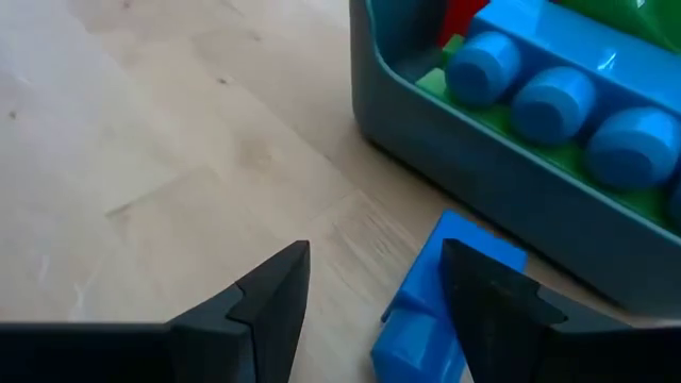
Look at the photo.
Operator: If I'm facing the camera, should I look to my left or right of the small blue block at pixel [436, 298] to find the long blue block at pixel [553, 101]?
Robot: left
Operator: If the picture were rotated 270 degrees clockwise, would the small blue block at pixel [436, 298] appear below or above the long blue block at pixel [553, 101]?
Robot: below
